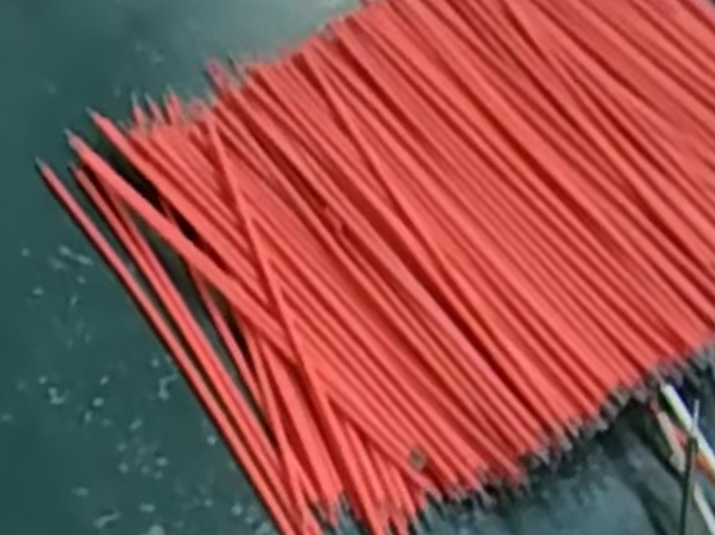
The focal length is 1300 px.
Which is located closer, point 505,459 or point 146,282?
point 505,459

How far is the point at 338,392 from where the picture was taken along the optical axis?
0.18 meters

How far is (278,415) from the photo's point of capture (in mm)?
183

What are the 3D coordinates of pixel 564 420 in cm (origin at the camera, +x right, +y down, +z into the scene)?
(2.7, 2.0, 16.8)

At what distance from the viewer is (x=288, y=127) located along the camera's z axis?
208 millimetres

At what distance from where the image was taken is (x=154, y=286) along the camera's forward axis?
199mm

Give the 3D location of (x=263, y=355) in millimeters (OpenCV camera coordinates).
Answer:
(-14, 13, 188)

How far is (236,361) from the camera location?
0.19m

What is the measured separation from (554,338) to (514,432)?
15 millimetres

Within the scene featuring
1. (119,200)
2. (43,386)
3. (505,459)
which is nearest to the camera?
(505,459)

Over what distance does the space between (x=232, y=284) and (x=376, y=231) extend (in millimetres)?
23

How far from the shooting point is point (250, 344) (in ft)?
0.62

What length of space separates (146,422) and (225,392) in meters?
0.01

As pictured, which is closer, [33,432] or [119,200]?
[33,432]

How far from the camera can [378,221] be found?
0.20m

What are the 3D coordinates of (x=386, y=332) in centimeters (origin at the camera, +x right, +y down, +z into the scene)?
(0.4, 0.9, 18.4)

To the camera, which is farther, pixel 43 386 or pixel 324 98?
pixel 324 98

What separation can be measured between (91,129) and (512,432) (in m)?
0.09

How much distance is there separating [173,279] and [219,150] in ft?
0.08

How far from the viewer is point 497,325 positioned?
179 millimetres

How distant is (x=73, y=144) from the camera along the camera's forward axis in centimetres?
21.6

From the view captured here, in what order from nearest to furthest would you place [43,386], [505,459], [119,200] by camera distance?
[505,459] → [43,386] → [119,200]
